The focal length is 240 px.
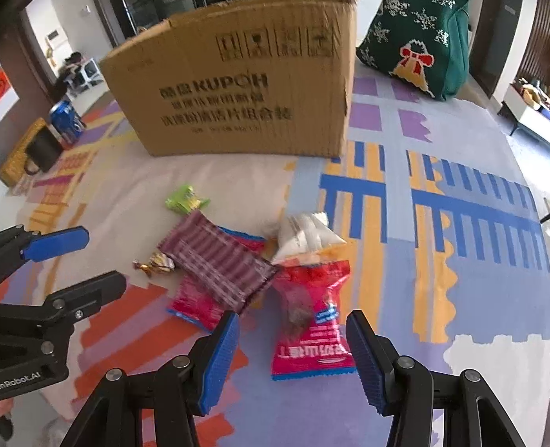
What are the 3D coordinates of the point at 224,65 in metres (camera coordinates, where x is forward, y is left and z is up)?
(0.154, 0.040, 0.122)

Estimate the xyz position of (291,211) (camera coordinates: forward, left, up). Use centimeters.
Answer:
(20.3, -1.4, 1.0)

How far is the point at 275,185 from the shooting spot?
0.720 feet

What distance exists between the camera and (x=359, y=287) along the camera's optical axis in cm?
16.2

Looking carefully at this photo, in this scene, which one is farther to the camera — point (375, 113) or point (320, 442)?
point (375, 113)

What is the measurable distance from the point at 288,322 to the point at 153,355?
4.65 inches

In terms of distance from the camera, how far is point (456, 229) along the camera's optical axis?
0.171 meters

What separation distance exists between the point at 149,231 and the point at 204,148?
10.4 centimetres

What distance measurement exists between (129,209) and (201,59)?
0.174m

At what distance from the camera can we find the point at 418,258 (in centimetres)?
16.5

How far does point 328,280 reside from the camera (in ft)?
0.471

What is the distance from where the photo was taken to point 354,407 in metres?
0.119

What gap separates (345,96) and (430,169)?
12.4 cm

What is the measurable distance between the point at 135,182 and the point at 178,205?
0.330 feet

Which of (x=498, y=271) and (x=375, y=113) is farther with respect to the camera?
(x=375, y=113)

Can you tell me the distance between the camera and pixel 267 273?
0.502ft

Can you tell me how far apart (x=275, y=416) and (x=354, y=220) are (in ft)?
0.530

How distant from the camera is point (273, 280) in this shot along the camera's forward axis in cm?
14.9

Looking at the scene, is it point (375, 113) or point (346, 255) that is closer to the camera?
point (346, 255)

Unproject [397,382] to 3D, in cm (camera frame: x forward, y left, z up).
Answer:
(6.0, -4.1, -5.3)

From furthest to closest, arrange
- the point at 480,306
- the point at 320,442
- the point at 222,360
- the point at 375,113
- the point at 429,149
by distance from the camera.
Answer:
the point at 375,113 > the point at 429,149 > the point at 480,306 > the point at 320,442 > the point at 222,360

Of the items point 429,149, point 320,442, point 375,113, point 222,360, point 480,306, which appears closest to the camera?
point 222,360

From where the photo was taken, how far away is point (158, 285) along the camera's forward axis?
18.6 cm
